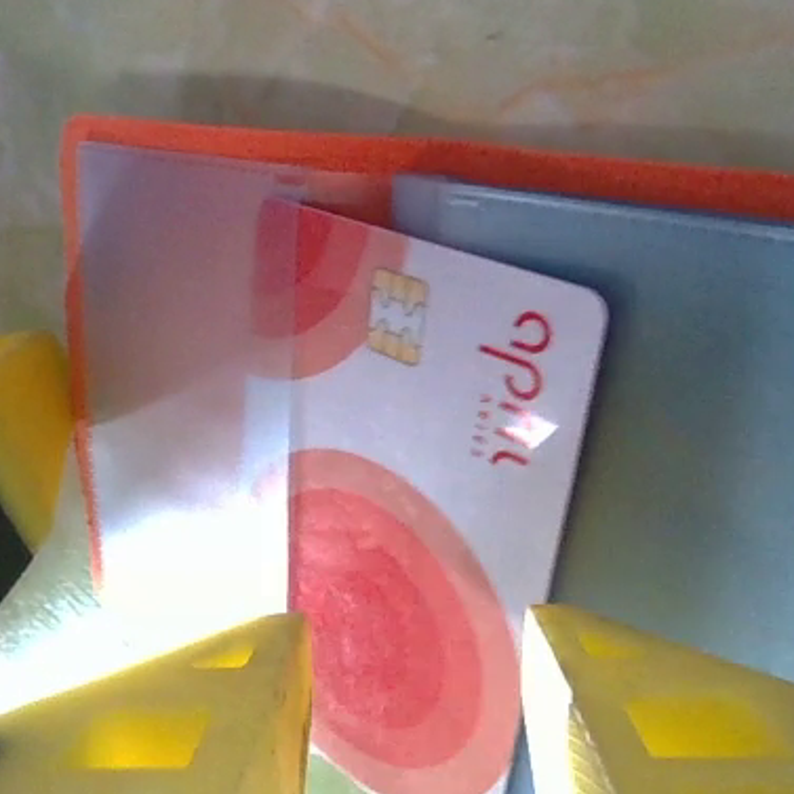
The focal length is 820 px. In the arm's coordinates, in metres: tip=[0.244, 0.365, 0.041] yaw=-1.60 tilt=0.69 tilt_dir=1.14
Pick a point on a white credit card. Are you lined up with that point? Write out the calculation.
White credit card: at (428, 498)
Where the gripper would land if lowered straight down: (511, 575)
Offset right in the picture ~ -0.014 m
Offset up in the picture ~ 0.009 m
Picture right, in the arm's axes = (cos(yaw), sin(yaw)) = (cos(-1.60), sin(-1.60)) = (-0.029, -1.000)
Picture up, in the arm's axes = (-sin(yaw), cos(yaw)) = (1.000, -0.029)
Move = offset right * picture right + offset up * picture up = -0.014 * (-0.029, -1.000) + 0.009 * (1.000, -0.029) = (0.009, 0.014) m
Target = tip + move = (0.244, 0.365) + (0.009, 0.014) = (0.253, 0.379) m
Length of the move = sqrt(0.009**2 + 0.014**2) = 0.017 m
Lined up (within 0.02 m)? 0.017 < 0.02, so yes
